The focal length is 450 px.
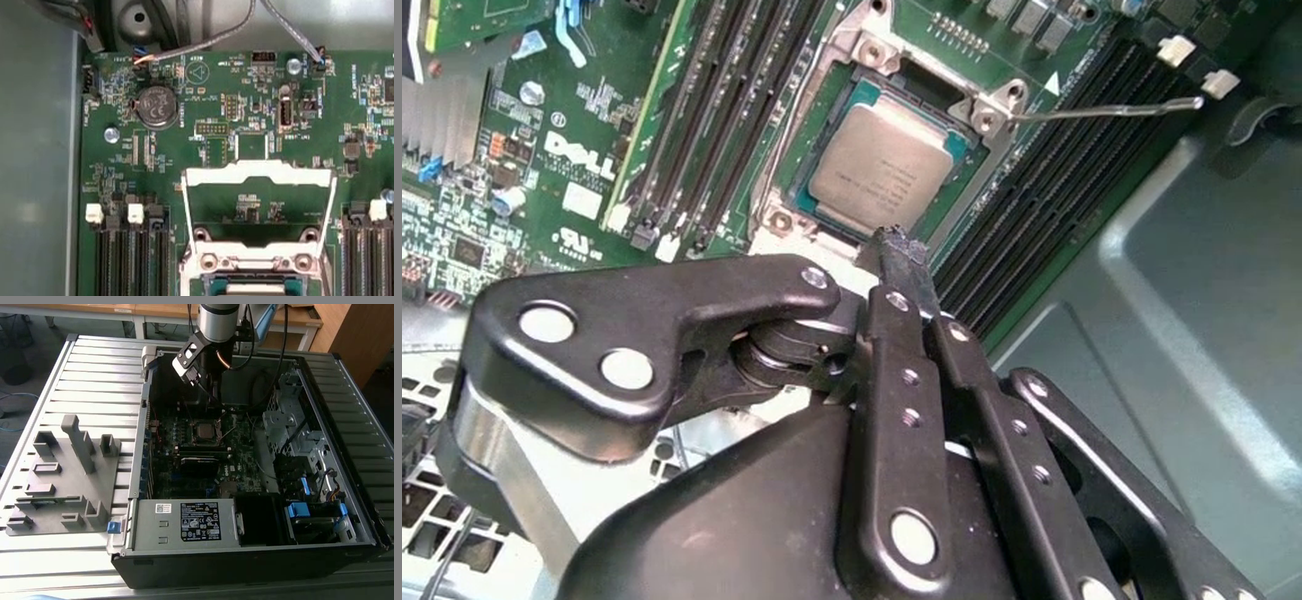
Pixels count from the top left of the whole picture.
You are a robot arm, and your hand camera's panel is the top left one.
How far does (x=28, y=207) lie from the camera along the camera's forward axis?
188mm

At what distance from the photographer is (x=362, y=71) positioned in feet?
0.748

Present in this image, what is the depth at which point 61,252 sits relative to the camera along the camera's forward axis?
21.8 cm

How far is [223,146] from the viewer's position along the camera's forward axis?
23.0 centimetres

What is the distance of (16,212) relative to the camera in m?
0.177

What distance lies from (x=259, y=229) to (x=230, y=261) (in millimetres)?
22

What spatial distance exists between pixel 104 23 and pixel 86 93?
48mm

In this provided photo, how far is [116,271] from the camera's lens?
224 mm

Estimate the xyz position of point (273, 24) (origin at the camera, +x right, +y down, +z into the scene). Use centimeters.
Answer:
(4.3, -6.8, 25.0)

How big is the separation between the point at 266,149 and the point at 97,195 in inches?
3.57

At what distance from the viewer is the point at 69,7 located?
0.206 metres

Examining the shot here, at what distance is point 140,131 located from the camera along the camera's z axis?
0.237 metres

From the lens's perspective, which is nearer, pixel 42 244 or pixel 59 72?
pixel 42 244

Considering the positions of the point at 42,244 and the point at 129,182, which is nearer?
the point at 42,244

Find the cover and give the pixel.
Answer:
(258, 173)

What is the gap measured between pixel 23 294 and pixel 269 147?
13.1 centimetres

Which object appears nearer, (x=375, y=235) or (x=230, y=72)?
(x=375, y=235)

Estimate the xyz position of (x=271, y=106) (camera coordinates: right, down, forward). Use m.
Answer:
(0.039, -0.021, 0.231)
